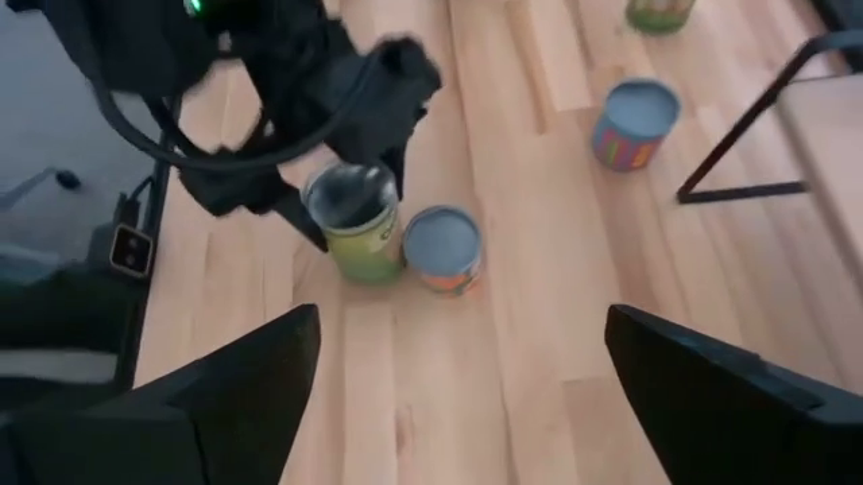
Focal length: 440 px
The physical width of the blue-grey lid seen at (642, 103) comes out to 6.4 cm.
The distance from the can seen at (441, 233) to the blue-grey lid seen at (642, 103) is 21.9 cm.
